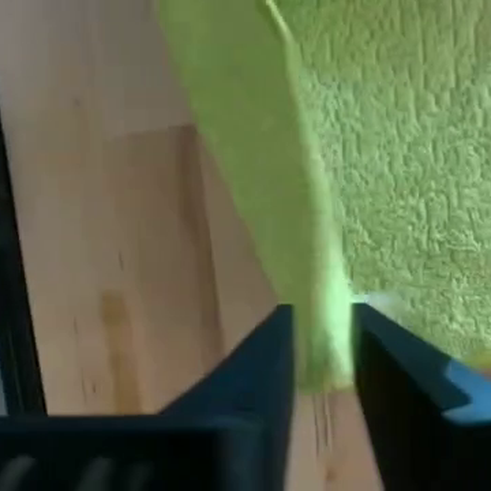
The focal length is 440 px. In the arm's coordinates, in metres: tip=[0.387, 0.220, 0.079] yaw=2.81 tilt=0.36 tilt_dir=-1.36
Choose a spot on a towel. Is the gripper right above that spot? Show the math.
Towel: at (460, 142)
Going straight down, the gripper lands at: (343, 281)
Offset right in the image ≈ 0.046 m
Offset up in the image ≈ 0.057 m
Image right, in the arm's axes = (cos(yaw), sin(yaw)) = (cos(2.81), sin(2.81)) = (-0.946, 0.326)
Image up, in the arm's axes = (-sin(yaw), cos(yaw)) = (-0.326, -0.946)
Move = offset right × image right + offset up × image up = 0.046 × (-0.946, 0.326) + 0.057 × (-0.326, -0.946) = (-0.062, -0.039) m
New position = tip + move = (0.387, 0.220) + (-0.062, -0.039) = (0.325, 0.181) m
Distance to move = √((-0.062)² + (-0.039)²) = 0.073 m
Lined up (within 0.02 m)? 0.073 ≥ 0.02, so no
